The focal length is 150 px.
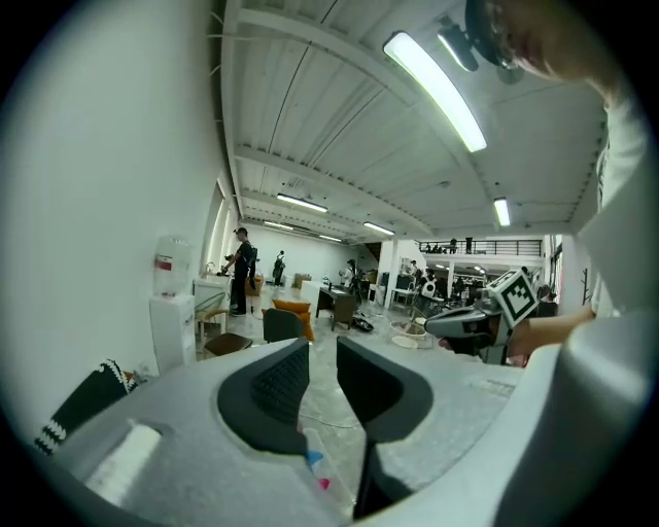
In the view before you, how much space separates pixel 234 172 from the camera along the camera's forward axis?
2519 millimetres

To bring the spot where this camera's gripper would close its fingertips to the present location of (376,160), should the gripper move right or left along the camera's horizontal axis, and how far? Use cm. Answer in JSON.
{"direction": "right", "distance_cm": 72.4}

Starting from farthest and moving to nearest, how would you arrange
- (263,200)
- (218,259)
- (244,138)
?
(263,200) → (218,259) → (244,138)

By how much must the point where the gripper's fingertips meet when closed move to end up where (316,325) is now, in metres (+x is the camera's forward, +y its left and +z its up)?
(3.203, 0.298, -1.402)

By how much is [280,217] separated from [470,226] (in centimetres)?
605.1

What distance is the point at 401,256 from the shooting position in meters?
5.038

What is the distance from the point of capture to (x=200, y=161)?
4.273 feet

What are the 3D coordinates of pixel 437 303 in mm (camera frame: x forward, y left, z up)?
(4107, -3262, -1295)

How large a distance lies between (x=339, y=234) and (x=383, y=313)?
3.067m

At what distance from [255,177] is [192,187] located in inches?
86.72

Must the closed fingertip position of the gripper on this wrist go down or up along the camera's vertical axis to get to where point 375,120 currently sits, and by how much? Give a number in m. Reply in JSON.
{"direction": "up", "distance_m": 1.691}

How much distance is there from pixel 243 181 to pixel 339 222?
306.9 cm

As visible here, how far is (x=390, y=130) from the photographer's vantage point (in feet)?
4.951

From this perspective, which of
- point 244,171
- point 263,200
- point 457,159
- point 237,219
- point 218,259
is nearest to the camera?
point 457,159

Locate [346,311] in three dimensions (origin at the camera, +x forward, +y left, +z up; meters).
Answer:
(3.301, -0.368, -1.112)

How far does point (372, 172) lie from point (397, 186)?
2.168 ft

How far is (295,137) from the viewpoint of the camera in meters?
1.874

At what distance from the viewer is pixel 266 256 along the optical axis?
16.734 feet

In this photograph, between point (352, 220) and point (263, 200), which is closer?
point (263, 200)

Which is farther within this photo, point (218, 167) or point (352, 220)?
point (352, 220)

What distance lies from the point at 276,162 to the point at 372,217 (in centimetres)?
337.1

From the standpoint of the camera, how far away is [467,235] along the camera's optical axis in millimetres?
3759

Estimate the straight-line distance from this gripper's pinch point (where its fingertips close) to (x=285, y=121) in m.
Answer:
2.440

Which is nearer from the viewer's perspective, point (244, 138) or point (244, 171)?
point (244, 138)

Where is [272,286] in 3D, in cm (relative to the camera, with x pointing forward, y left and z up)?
(514.3, 197.1, -89.8)

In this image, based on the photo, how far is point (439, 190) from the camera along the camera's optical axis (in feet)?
8.276

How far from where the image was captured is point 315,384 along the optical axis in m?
1.483
